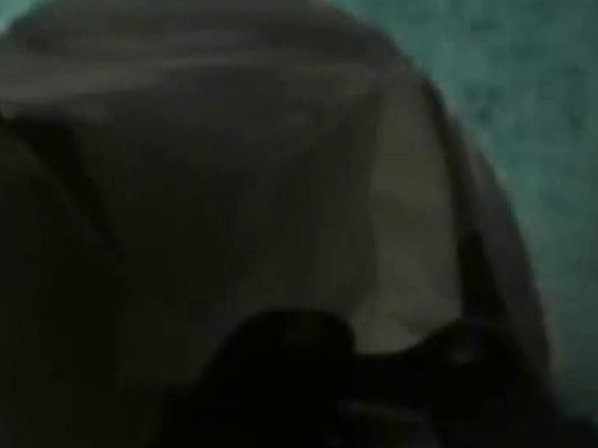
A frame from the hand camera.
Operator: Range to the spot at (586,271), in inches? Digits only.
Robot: 4.5
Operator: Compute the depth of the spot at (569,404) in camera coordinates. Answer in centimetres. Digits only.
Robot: 12.3
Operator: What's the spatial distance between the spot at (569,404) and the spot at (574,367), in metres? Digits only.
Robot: 0.005
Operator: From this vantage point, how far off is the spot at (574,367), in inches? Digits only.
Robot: 4.7
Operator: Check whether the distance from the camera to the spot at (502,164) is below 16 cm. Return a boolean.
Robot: True
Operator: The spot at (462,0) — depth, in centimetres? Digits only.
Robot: 10.1
